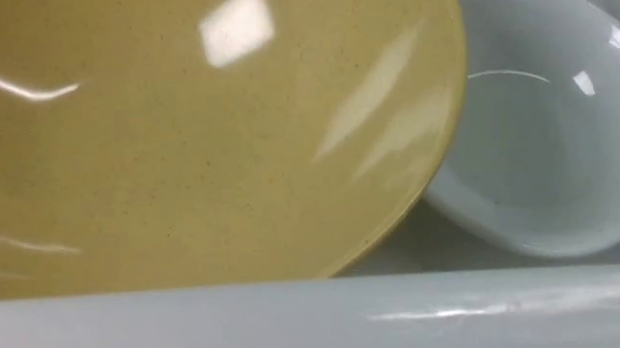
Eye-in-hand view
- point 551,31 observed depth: 14.8 in
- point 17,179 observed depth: 13.2 in
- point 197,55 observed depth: 14.3 in
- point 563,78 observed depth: 14.8 in
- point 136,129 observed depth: 13.9 in
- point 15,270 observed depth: 12.2 in
